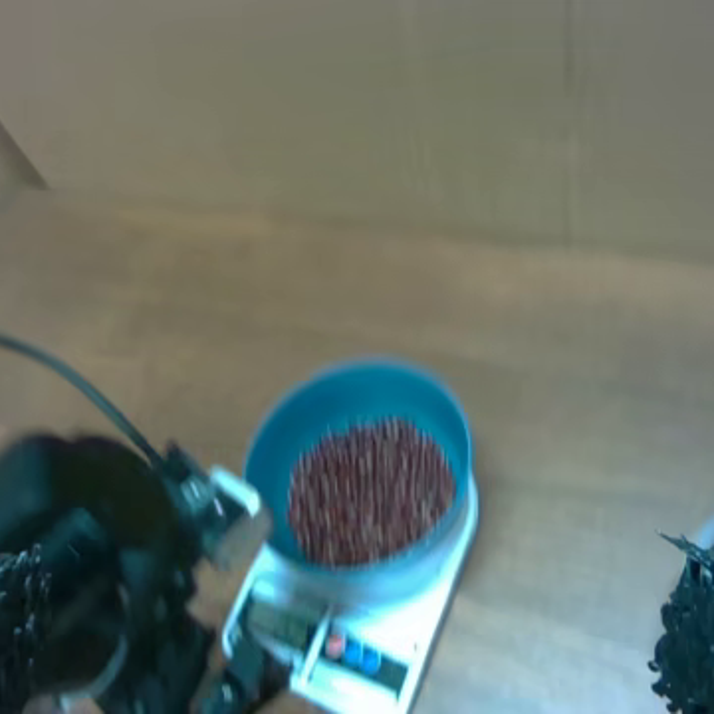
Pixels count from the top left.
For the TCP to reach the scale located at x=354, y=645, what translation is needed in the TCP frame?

0.9 cm to the left, 31.0 cm down, 26.0 cm forward.

